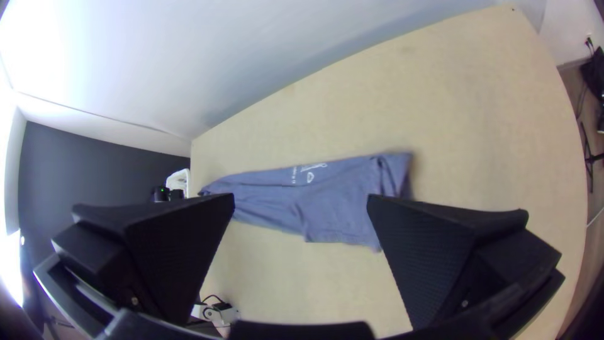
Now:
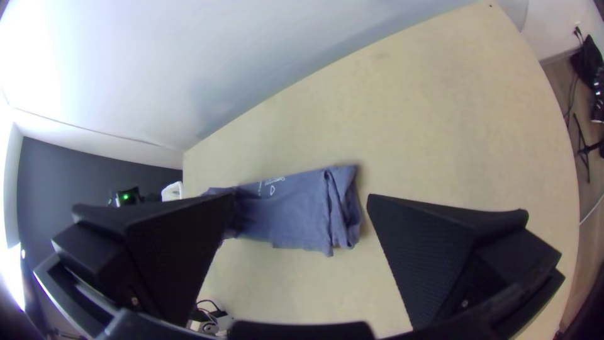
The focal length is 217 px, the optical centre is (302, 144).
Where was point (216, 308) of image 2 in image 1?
[220, 301]
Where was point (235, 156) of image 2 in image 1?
[249, 145]
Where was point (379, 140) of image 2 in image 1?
[403, 134]
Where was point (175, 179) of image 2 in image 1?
[182, 167]
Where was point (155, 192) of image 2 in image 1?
[160, 179]
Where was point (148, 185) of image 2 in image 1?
[154, 172]
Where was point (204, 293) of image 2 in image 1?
[208, 288]
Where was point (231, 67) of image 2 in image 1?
[248, 54]
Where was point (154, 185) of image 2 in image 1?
[160, 172]
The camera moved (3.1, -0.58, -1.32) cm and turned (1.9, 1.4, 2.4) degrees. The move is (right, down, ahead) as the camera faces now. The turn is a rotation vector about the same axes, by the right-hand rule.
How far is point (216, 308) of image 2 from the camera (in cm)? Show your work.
In image 1: (220, 301)
Lens distortion: too large to triangulate
Estimated depth ≈ 56.8 cm
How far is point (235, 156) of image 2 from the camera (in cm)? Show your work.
In image 1: (249, 145)
Lens distortion: small
With the camera's turn undone = (249, 145) rotated by (-1.9, -1.4, -2.4) degrees = (244, 155)
Parallax in x = 244 − 235 = 9 px, too small to triangulate
Estimated depth ≈ 62.3 cm
